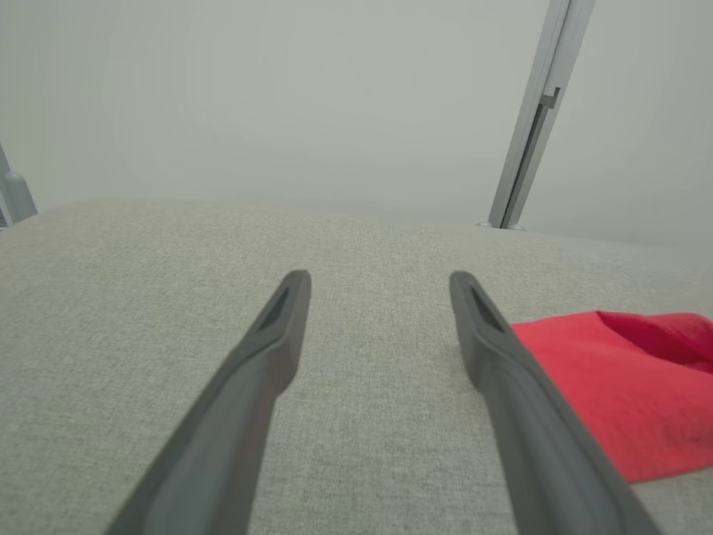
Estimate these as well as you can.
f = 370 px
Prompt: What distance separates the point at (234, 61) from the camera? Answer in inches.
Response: Roughly 23.8 in.

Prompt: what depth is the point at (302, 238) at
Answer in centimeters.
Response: Roughly 36.3 cm.

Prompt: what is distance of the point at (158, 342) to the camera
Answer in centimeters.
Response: Roughly 23.9 cm.

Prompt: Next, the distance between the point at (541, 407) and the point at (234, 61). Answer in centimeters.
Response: Roughly 69.5 cm.

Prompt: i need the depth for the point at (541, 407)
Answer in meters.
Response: Roughly 0.061 m.

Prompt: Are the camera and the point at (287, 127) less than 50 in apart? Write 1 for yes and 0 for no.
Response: 1

